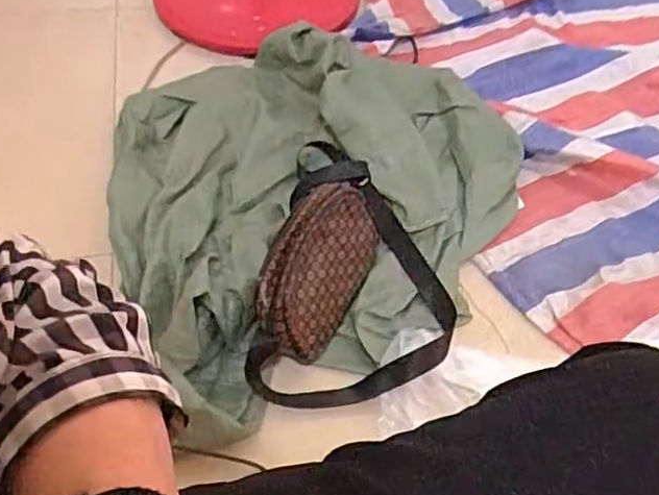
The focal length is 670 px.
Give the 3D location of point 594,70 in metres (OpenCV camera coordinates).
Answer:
(0.491, -0.327, 1.265)

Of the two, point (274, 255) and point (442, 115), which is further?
point (442, 115)

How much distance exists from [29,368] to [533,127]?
1.007m

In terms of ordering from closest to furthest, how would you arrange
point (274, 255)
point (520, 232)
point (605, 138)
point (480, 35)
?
point (274, 255) < point (520, 232) < point (605, 138) < point (480, 35)

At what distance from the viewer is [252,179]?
111.1 centimetres

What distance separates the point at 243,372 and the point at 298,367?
7.1 centimetres

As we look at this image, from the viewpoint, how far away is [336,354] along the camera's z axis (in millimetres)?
871

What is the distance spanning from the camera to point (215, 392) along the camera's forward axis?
2.806 ft

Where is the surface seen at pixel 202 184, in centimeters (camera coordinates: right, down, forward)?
(-18.8, -9.2, 101.4)

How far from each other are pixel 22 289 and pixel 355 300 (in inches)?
25.55

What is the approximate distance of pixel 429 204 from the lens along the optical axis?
1.019 meters

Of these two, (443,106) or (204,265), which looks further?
(443,106)

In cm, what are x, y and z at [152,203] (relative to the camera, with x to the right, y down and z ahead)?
(-26.3, -6.4, 101.4)

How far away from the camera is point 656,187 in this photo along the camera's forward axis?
1.062 metres

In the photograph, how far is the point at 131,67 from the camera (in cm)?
147.6

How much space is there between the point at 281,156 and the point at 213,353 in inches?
15.18

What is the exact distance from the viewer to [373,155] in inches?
40.78

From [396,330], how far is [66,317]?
651 millimetres

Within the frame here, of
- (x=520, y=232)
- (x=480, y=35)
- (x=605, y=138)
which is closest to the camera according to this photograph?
(x=520, y=232)

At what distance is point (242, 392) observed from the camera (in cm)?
84.9

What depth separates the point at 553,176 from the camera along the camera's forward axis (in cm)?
111.9

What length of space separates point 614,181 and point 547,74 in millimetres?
285

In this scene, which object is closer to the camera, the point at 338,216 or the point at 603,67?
the point at 338,216
